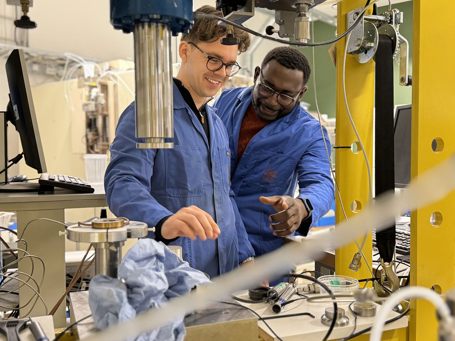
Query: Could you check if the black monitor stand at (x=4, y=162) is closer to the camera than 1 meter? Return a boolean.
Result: false
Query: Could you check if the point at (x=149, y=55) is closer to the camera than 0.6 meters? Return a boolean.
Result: false
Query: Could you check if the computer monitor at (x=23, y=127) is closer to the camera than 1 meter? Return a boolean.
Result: false
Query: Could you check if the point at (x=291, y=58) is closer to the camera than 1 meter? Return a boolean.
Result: false
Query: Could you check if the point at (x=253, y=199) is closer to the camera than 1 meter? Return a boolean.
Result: false
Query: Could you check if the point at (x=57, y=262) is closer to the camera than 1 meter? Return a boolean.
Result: false
